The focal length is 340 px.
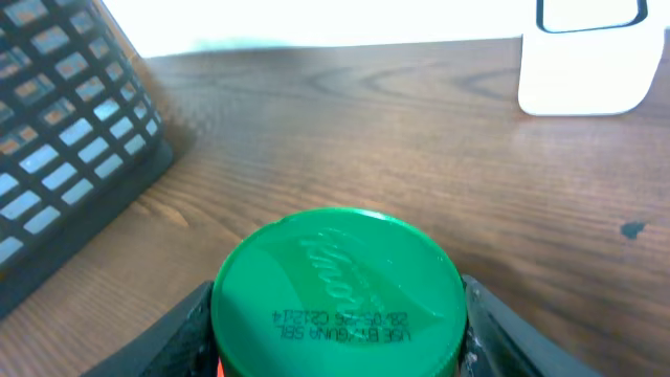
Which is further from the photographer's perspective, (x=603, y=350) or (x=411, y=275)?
(x=603, y=350)

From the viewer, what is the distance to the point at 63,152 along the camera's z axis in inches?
11.84

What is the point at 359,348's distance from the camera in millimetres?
73

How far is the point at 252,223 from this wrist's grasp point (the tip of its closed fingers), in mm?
222

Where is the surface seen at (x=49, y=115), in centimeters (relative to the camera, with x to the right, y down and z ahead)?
(-23.9, -6.0, 28.4)

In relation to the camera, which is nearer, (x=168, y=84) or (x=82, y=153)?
(x=82, y=153)

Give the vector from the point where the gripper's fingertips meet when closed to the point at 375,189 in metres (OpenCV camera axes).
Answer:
(0.038, -0.033, 0.200)

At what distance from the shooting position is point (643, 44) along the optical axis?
0.800 ft

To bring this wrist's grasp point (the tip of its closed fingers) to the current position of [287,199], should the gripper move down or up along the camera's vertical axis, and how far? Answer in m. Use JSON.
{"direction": "up", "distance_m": 0.023}

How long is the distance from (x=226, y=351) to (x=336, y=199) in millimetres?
228

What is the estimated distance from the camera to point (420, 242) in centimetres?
9.4

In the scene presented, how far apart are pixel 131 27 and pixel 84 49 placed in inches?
20.21

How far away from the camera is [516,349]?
0.200ft

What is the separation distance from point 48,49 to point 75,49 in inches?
0.78

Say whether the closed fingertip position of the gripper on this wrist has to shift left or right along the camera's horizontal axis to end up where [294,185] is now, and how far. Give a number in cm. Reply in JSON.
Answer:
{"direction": "left", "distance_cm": 3.5}

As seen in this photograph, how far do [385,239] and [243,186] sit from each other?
27.2 centimetres

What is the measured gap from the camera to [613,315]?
18.4cm

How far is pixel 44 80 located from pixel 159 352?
0.32m

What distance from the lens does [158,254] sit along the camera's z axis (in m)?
0.31

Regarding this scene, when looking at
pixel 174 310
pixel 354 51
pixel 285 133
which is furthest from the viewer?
pixel 354 51

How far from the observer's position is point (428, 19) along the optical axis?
43.6 cm

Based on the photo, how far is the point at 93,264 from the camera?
324 millimetres

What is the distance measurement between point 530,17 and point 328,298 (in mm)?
315

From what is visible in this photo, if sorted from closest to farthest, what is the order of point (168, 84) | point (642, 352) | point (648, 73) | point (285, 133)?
point (642, 352), point (648, 73), point (285, 133), point (168, 84)

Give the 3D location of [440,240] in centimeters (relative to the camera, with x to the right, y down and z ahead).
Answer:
(7.8, 3.8, 24.4)

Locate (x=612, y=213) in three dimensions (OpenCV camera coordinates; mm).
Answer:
(187, 17, 224)

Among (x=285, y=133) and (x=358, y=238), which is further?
(x=285, y=133)
